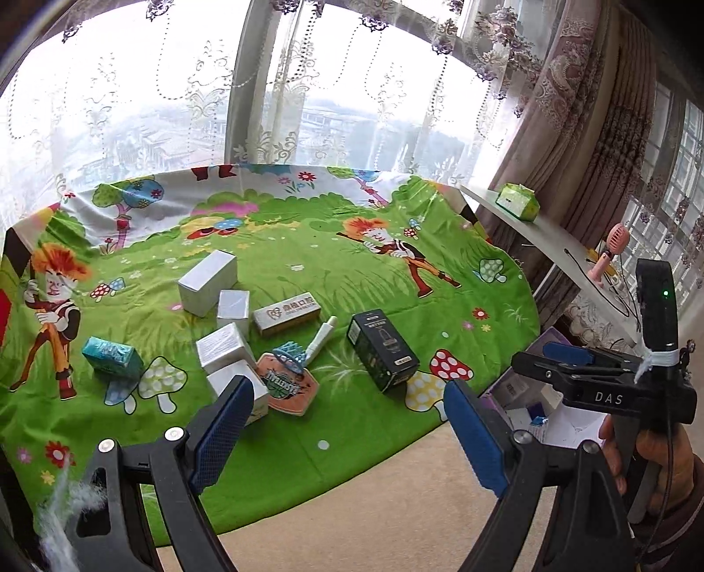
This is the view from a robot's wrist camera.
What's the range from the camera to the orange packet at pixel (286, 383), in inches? Close to 9.6 inches.
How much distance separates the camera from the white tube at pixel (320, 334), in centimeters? 29.9 centimeters, roughly.
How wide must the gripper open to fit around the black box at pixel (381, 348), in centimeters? It measures about 5.3 centimeters.
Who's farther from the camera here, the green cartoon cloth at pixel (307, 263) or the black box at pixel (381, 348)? The green cartoon cloth, it's more distant.
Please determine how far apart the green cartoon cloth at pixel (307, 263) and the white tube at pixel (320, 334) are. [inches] Straight line: 6.1 inches.
